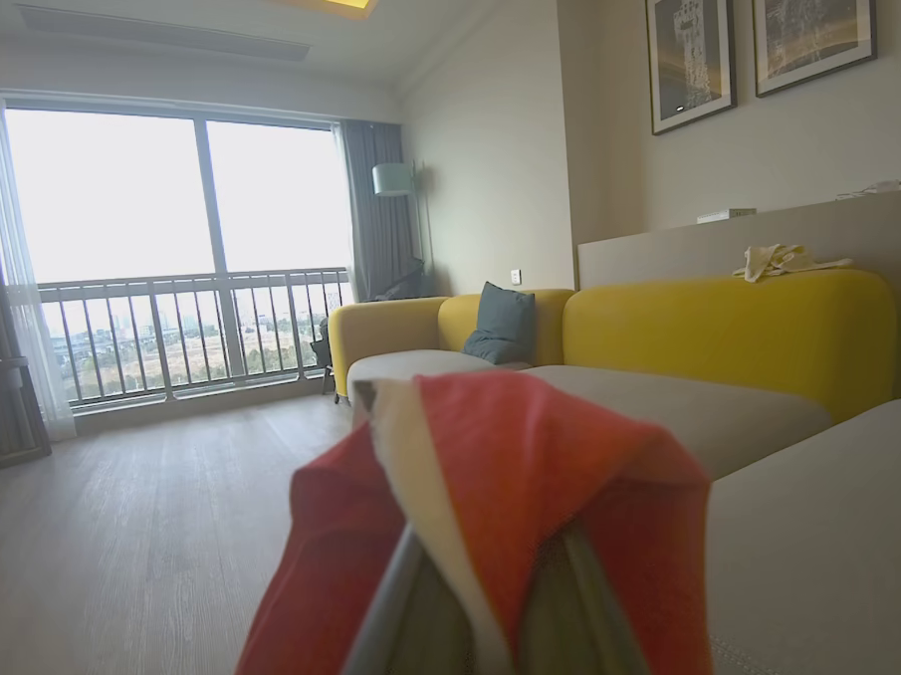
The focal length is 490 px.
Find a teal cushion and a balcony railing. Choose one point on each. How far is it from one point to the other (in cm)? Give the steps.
Teal cushion: pixel (500, 342), depth ≈ 214.4 cm
Balcony railing: pixel (159, 337), depth ≈ 300.7 cm
Gap across the image ≈ 214.1 cm
Depth gap = 300.7 - 214.4 = 86.3 cm
Total distance = √(gap across the image² + depth gap²) = √(214.1² + 86.3²) = 230.8 cm
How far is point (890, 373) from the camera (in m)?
1.197
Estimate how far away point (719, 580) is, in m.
0.528
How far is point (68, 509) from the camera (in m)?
1.728
